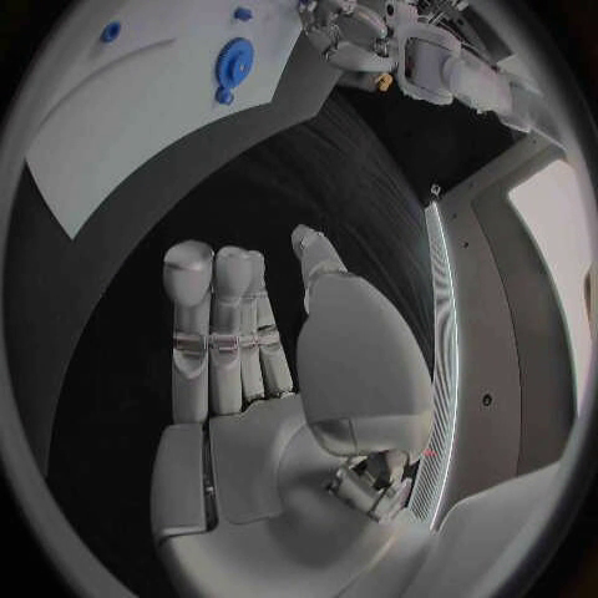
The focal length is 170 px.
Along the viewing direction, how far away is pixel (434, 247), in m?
Maybe 1.923m.

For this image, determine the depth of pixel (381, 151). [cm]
Depth: 173.6cm.

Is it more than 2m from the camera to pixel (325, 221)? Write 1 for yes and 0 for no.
0

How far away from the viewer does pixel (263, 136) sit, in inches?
It's roughly 14.4in from the lens.

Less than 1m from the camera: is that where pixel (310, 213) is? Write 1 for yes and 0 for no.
1

